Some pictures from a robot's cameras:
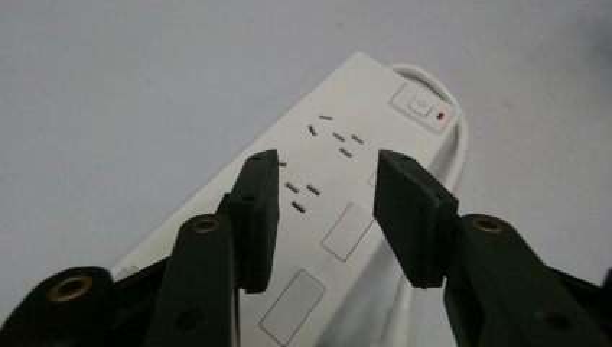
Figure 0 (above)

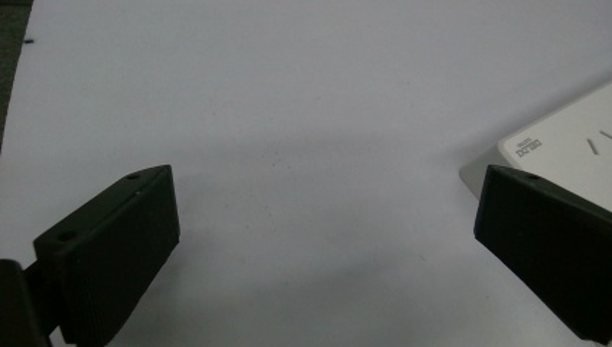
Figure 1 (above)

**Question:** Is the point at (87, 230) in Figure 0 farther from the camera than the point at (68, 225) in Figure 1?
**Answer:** Yes.

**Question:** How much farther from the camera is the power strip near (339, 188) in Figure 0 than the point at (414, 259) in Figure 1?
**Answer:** 4.7 centimetres.

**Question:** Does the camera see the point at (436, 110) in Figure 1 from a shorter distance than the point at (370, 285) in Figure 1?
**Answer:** No.

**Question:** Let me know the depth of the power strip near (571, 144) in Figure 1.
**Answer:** Approx. 12.7 centimetres.

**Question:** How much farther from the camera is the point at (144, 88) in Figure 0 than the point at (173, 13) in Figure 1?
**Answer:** 6.0 centimetres.

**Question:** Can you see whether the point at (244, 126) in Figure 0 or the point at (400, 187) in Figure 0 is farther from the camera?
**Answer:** The point at (244, 126) in Figure 0.

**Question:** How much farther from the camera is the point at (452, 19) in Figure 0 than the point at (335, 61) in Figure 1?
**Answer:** 14.4 centimetres.

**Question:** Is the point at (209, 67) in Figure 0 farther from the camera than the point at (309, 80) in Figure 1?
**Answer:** Yes.

